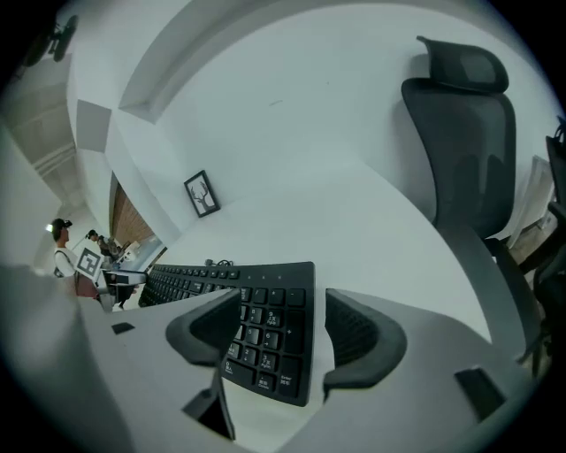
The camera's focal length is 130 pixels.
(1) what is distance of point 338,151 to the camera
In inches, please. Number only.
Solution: 15.2
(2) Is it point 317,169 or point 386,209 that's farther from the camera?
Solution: point 317,169
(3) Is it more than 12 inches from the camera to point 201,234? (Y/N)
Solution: Y
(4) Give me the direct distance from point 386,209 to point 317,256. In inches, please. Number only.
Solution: 5.9
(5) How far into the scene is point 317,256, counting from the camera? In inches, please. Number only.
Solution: 7.2
